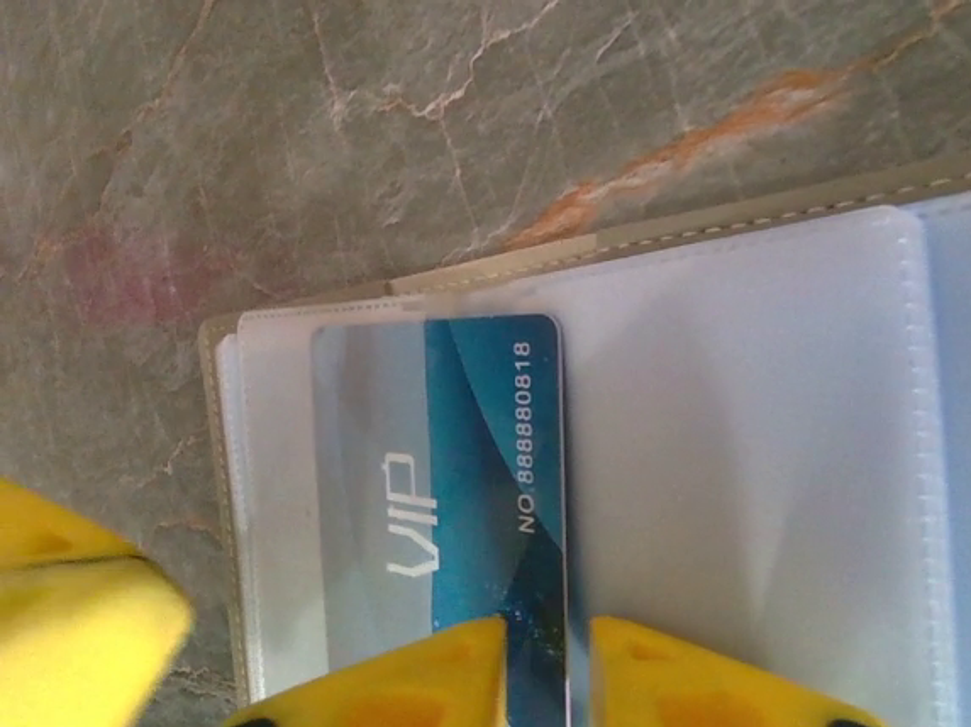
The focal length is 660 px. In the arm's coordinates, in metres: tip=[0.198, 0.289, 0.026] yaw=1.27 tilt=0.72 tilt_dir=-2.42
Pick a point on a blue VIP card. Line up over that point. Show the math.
Blue VIP card: at (482, 493)
Where the gripper would land: (551, 650)
Error right in the picture ≈ -0.012 m
Error up in the picture ≈ 0.020 m
Picture right, in the arm's axes = (cos(yaw), sin(yaw)) = (cos(1.27), sin(1.27)) = (0.296, 0.955)
Picture up, in the arm's axes = (-sin(yaw), cos(yaw)) = (-0.955, 0.296)
Move = error right * picture right + error up * picture up = -0.012 * (0.296, 0.955) + 0.020 * (-0.955, 0.296) = (-0.023, -0.006) m
Goal = tip + move = (0.198, 0.289) + (-0.023, -0.006) = (0.175, 0.283) m
Distance to move = sqrt((-0.023)^2 + (-0.006)^2) = 0.024 m
Lined up already (within 0.02 m)? 0.024 >= 0.02, so no
